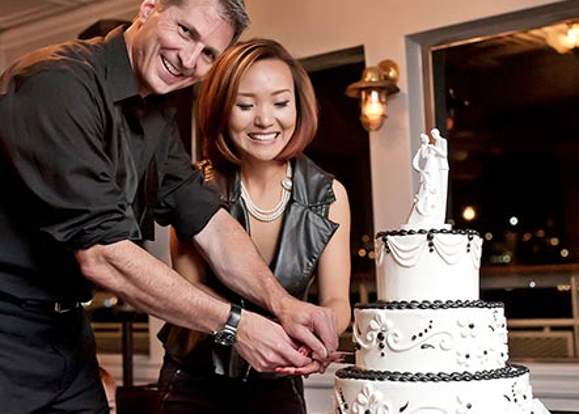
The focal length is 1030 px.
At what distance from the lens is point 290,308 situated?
2113 mm

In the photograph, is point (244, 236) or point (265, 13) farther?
point (265, 13)

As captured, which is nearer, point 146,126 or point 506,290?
point 146,126

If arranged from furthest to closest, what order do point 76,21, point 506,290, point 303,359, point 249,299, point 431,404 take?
point 76,21, point 506,290, point 249,299, point 303,359, point 431,404

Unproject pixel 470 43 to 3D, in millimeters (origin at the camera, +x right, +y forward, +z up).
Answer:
(768, 4430, 692)

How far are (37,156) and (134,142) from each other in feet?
1.18

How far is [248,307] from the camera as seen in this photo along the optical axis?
2306 mm

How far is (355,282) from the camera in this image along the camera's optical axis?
480 centimetres

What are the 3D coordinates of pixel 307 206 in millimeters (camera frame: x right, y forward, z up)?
(41, 2419, 1)

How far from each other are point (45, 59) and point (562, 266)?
281 centimetres

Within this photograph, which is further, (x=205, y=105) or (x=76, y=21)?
(x=76, y=21)

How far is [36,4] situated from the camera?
5.50 meters

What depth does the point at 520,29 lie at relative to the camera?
4.27 metres

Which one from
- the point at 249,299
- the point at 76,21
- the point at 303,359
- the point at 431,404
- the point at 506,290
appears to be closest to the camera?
the point at 431,404

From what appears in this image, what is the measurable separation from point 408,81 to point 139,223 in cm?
244

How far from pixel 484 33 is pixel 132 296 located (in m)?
2.84

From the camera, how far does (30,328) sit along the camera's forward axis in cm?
194

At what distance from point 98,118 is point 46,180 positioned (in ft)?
0.60

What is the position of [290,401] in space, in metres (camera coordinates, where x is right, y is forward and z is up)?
(0.00, 2.33, -0.44)

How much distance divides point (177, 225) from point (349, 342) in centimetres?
251

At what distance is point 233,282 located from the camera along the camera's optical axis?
2258 mm

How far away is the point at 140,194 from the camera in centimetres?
218

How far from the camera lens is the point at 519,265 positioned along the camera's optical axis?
4.28 m
